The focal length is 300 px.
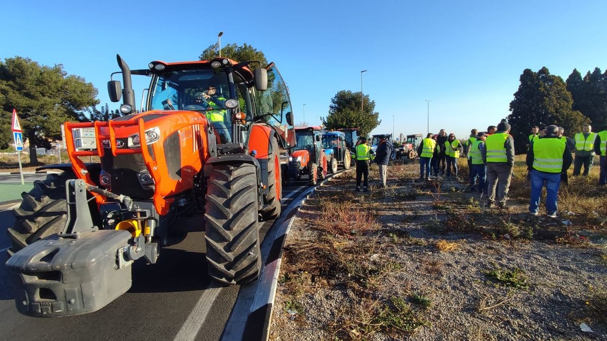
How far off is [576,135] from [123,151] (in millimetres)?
12006

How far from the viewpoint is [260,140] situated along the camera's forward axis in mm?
4820

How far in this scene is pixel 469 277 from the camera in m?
3.28

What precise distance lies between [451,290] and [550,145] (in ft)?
13.6

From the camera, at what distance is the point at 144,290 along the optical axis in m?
3.34

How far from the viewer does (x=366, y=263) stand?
361 centimetres

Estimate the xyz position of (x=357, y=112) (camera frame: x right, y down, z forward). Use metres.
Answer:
(5.83, -6.27, 32.56)

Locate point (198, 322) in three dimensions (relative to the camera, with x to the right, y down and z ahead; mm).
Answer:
(-965, 1397, 2764)

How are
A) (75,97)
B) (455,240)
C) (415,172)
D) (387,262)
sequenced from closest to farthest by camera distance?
(387,262), (455,240), (415,172), (75,97)

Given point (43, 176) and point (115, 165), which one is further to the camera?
point (43, 176)

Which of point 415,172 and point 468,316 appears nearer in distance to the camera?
point 468,316

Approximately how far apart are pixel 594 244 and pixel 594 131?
3395cm

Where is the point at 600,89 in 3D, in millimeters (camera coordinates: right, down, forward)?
(28599, -7777, 28984)

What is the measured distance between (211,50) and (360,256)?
63.6ft

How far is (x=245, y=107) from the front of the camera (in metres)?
4.97

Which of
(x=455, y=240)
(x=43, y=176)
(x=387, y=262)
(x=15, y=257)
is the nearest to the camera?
(x=15, y=257)

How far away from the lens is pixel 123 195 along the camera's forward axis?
301 centimetres

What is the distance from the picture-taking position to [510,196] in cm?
740

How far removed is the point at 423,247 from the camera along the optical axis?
13.9 feet

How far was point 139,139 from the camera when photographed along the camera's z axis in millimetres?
2869

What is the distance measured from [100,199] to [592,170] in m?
14.0

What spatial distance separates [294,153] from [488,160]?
6.10 meters

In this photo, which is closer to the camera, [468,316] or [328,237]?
[468,316]
